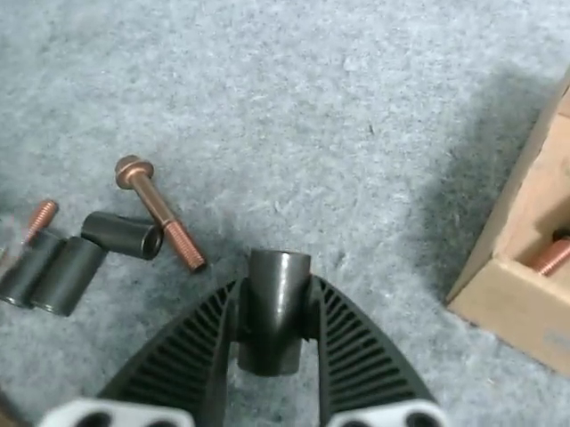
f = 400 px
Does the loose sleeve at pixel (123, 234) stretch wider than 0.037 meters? no
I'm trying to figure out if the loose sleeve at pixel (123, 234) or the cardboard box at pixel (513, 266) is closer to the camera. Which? It looks like the cardboard box is nearer.
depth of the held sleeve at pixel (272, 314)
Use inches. The held sleeve at pixel (272, 314) sits about 4.7 inches away.
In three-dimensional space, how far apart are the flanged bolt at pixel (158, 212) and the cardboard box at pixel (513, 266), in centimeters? Best guess: 15.6 centimeters.
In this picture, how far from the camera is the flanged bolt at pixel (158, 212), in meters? 0.199 meters.
